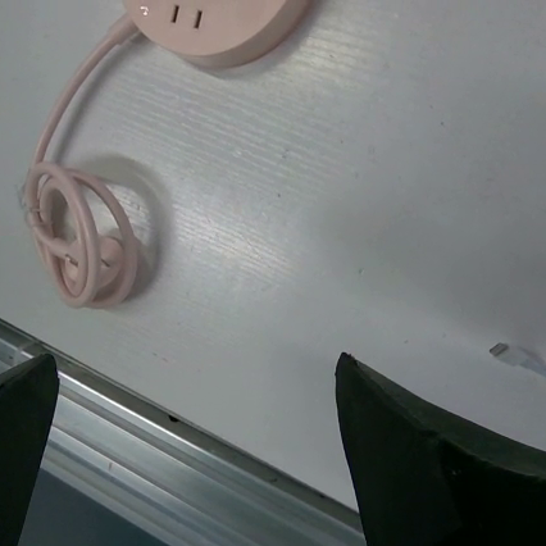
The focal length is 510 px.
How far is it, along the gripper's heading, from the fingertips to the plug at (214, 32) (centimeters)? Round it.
17
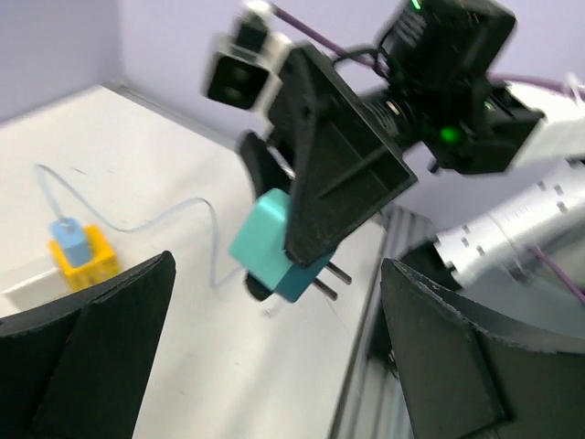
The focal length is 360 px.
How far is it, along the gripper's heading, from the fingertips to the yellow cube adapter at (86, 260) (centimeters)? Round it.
15
